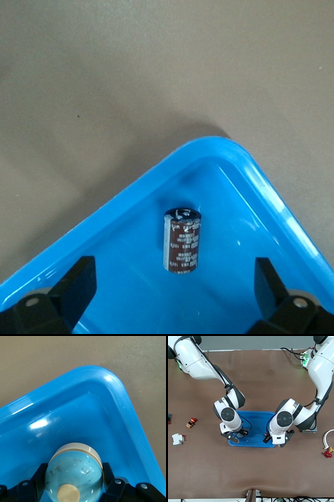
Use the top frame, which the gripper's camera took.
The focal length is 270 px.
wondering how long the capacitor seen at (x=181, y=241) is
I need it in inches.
2
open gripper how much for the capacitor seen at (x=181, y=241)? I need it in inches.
1
